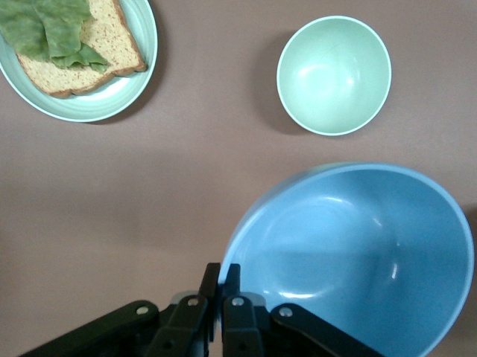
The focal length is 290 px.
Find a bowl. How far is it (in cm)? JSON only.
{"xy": [333, 72], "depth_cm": 37.8}
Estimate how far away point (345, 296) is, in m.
0.20
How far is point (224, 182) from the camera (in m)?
0.41
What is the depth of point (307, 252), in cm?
19.2
